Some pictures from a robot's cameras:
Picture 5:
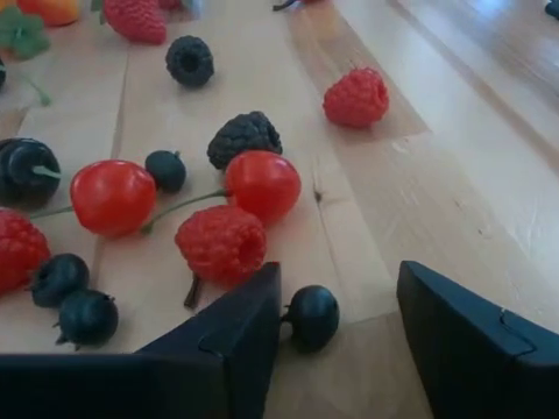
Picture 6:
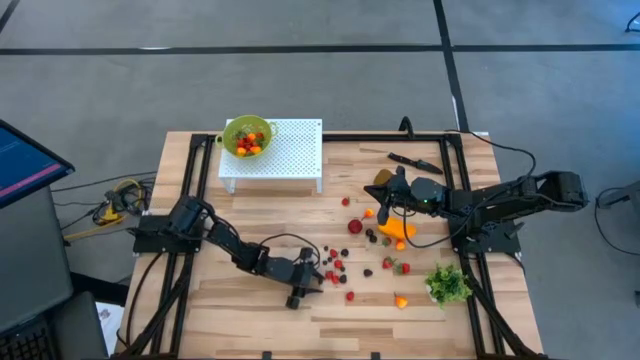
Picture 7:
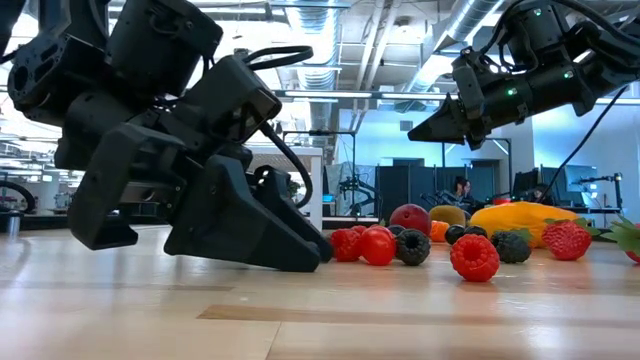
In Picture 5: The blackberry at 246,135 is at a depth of 13.3 centimetres.
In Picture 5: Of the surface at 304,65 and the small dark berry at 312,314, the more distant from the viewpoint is the surface at 304,65.
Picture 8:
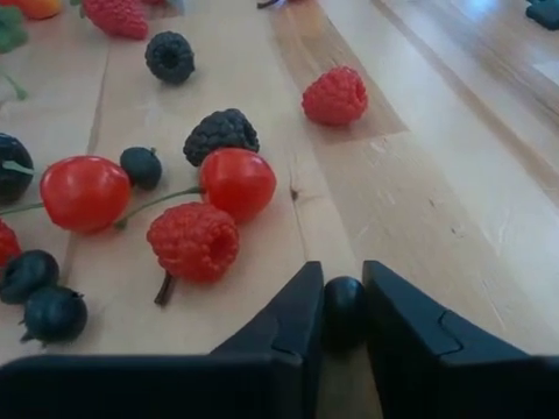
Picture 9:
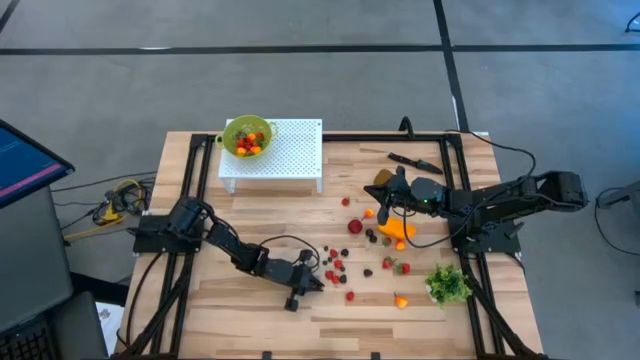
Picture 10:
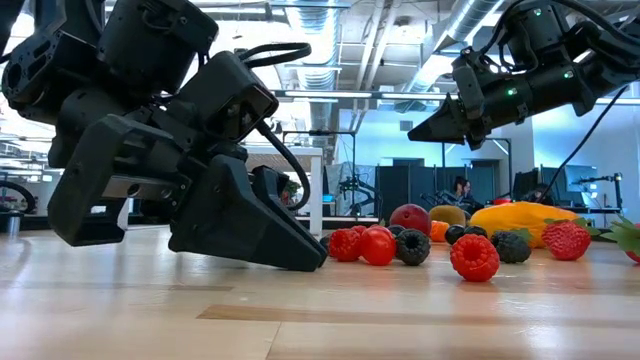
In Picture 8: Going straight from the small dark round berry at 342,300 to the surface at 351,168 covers 6.2 centimetres.
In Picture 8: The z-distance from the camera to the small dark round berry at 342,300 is 9.8 centimetres.
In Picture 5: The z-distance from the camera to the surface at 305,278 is 11.4 centimetres.
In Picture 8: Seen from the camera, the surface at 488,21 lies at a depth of 22.3 centimetres.
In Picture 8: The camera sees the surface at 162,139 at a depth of 16.3 centimetres.
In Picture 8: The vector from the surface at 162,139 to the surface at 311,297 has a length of 11.1 centimetres.
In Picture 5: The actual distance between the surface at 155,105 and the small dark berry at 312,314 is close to 13.6 centimetres.
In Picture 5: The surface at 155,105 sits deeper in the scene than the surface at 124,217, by 6.4 centimetres.
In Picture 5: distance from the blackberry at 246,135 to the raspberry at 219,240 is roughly 4.5 centimetres
